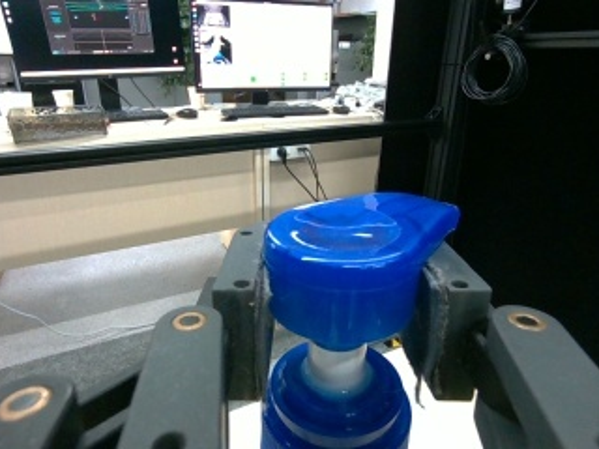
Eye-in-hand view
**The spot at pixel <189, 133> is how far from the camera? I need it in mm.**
1324 millimetres

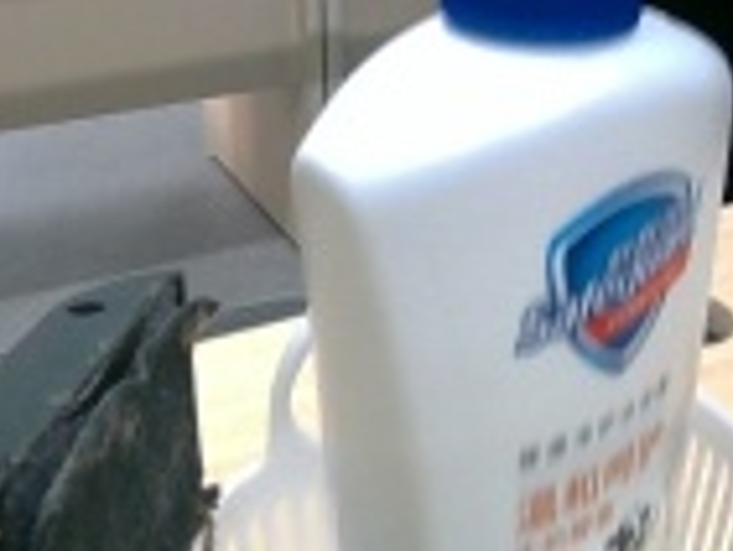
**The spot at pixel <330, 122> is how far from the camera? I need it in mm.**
195 millimetres

